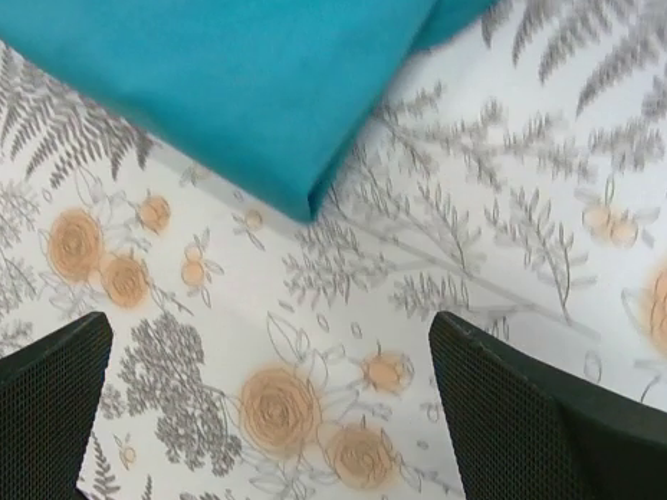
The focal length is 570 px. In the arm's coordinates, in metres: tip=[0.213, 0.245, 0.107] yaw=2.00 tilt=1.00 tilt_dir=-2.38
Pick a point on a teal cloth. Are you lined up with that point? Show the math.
Teal cloth: at (246, 30)
Going straight down, the gripper lands at: (377, 310)
Offset right in the picture ≈ -0.042 m
Offset up in the picture ≈ 0.114 m
Picture right, in the arm's axes = (cos(yaw), sin(yaw)) = (cos(2.00), sin(2.00)) = (-0.416, 0.909)
Picture up, in the arm's axes = (-sin(yaw), cos(yaw)) = (-0.909, -0.416)
Move = offset right × picture right + offset up × picture up = -0.042 × (-0.416, 0.909) + 0.114 × (-0.909, -0.416) = (-0.086, -0.086) m
New position = tip + move = (0.213, 0.245) + (-0.086, -0.086) = (0.127, 0.159) m
Length of the move = √((-0.086)² + (-0.086)²) = 0.122 m
Lined up (within 0.02 m)? 0.122 ≥ 0.02, so no
